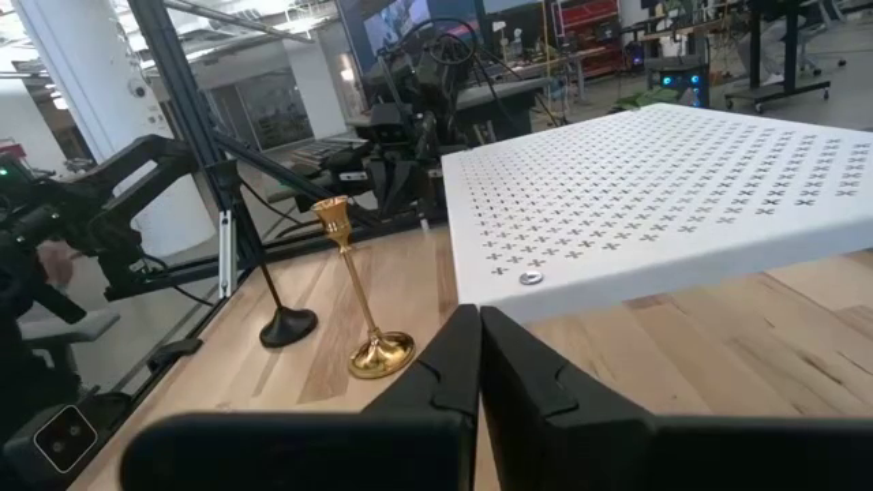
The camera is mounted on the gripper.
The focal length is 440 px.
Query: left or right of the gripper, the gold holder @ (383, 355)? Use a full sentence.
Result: From the hand's current position, the gold holder is to the left.
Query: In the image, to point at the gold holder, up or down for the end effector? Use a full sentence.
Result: From the wrist cam's viewpoint, getting the tool on the gold holder means going down.
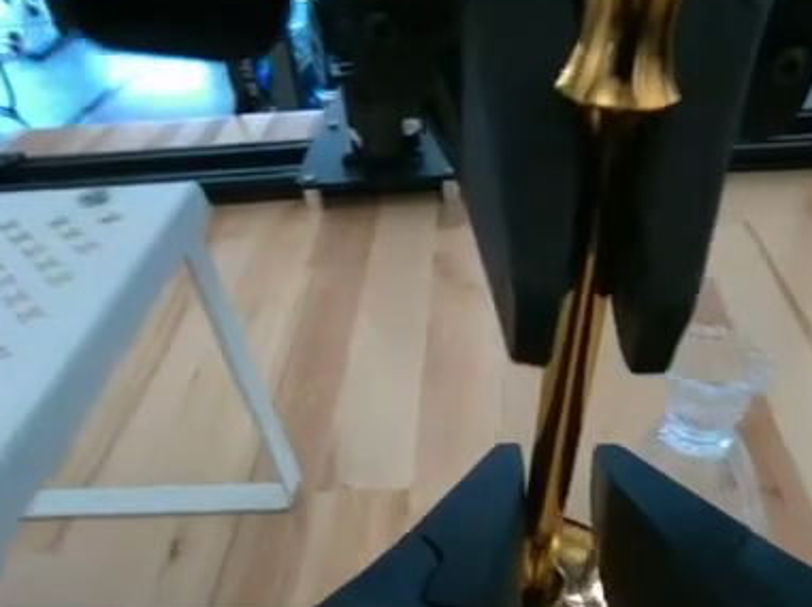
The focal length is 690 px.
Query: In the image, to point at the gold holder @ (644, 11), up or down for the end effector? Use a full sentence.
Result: From the wrist cam's viewpoint, getting the tool on the gold holder @ (644, 11) means going up.
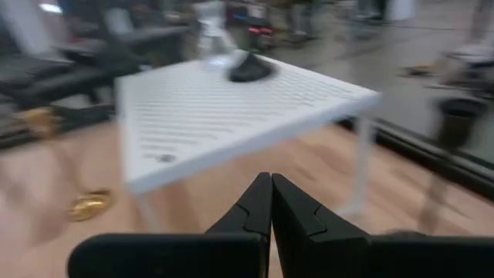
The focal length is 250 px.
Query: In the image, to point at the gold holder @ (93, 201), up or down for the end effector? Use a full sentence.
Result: From the wrist cam's viewpoint, getting the tool on the gold holder @ (93, 201) means going down.
